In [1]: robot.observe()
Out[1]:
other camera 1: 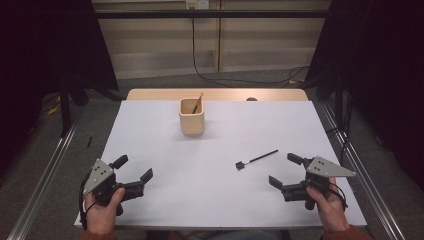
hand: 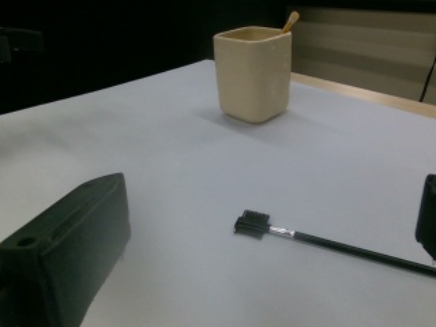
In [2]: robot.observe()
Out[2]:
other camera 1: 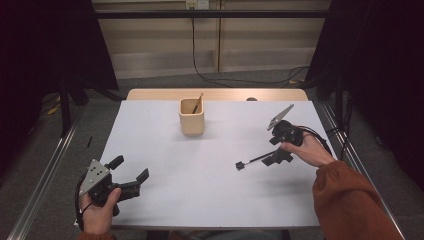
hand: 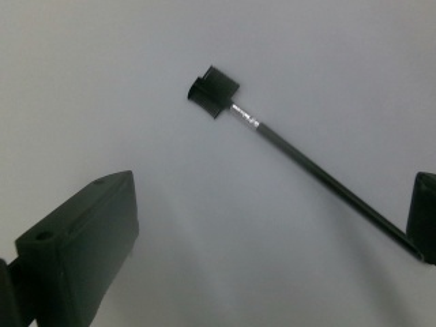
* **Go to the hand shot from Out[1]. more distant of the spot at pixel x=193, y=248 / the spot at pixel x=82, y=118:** the spot at pixel x=82, y=118
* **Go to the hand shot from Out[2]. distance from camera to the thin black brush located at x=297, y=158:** 6.4 in
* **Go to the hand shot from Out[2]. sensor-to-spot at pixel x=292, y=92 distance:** 6.7 in
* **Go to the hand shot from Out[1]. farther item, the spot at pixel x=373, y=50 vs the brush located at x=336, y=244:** the spot at pixel x=373, y=50
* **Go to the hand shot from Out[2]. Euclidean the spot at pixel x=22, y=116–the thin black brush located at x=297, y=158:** 7.4 in
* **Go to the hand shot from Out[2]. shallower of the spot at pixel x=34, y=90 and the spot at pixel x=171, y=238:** the spot at pixel x=171, y=238
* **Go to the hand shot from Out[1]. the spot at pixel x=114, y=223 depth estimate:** 3.2 in
